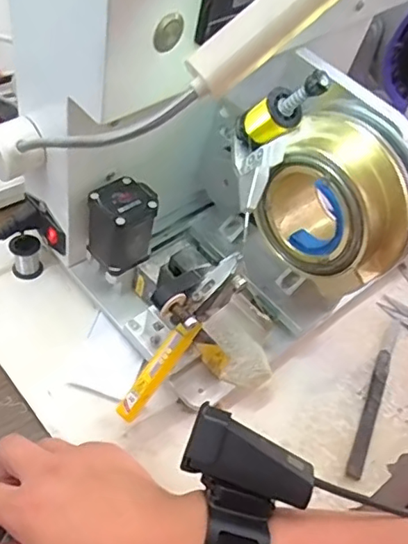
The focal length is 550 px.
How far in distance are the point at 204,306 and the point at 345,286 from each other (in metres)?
0.10

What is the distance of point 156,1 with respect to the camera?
0.31 meters

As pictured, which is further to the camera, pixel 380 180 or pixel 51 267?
pixel 51 267

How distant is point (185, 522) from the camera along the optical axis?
299 mm

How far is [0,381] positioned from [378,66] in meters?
0.55

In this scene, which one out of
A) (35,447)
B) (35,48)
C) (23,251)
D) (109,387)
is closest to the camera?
(35,447)

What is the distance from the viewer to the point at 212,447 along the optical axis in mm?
307

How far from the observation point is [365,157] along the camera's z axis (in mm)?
359

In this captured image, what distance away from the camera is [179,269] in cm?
37.2

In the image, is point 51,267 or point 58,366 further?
point 51,267

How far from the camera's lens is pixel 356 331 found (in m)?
0.52

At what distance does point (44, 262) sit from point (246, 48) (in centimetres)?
30.3

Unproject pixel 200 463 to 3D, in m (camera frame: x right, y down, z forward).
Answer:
(-0.002, 0.110, 0.306)

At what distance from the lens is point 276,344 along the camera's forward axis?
482 mm

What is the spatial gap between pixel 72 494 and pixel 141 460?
0.341ft

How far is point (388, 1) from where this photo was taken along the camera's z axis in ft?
1.79

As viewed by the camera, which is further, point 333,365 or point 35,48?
point 333,365

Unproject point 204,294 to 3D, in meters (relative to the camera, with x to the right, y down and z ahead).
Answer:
(-0.001, 0.015, 0.353)

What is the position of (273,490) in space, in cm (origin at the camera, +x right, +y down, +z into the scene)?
(3.9, 12.3, 30.2)

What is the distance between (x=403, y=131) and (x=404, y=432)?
0.816ft

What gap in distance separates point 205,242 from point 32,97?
7.65 inches

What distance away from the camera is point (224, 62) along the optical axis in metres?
0.26

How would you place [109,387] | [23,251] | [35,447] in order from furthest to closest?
1. [23,251]
2. [109,387]
3. [35,447]
